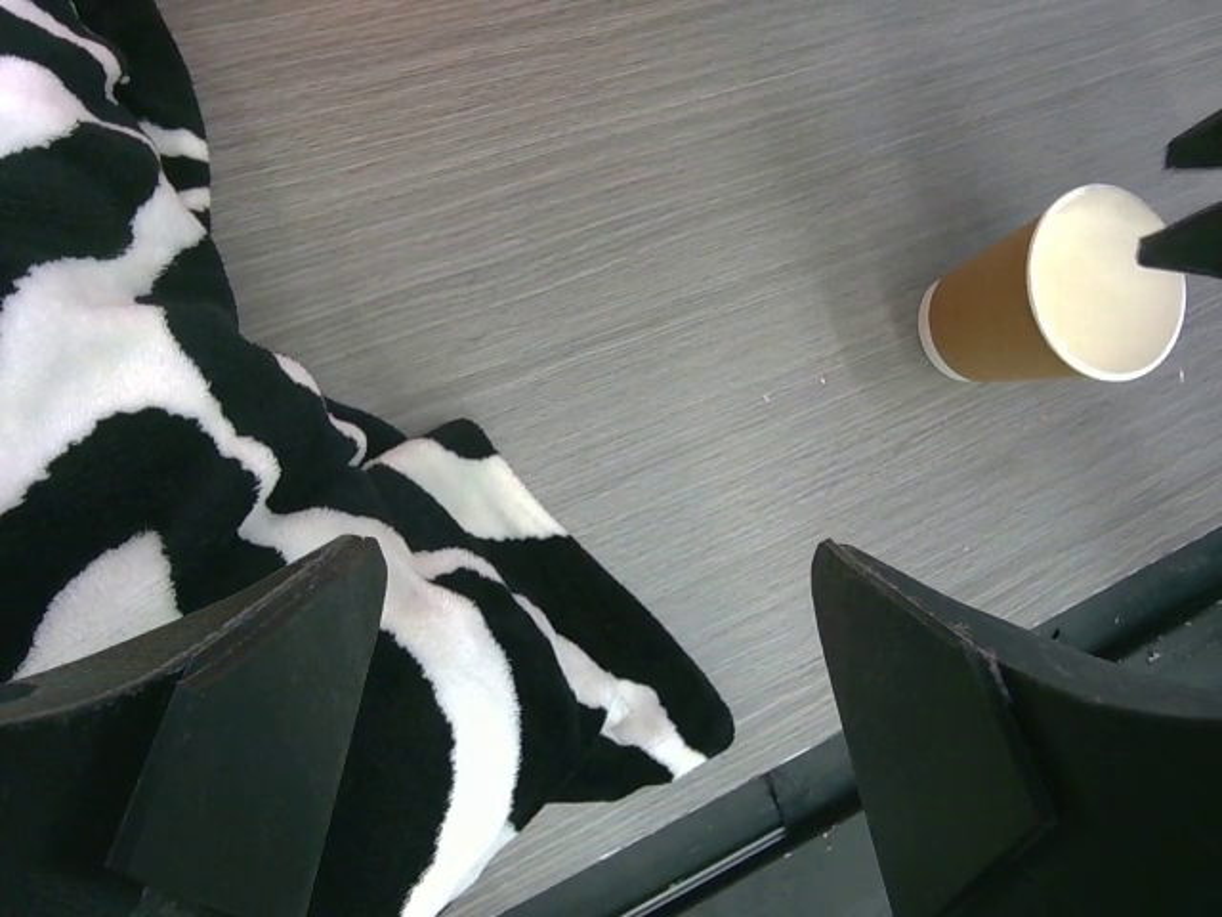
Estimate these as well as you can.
<question>What's the z-distance of the cup from the camera? A rough figure will do. Tell me briefly.</question>
<answer>About 32 centimetres.</answer>
<question>the cup, width
A rough figure will do. Tell me briefly.</question>
<answer>Maybe 7 centimetres.</answer>
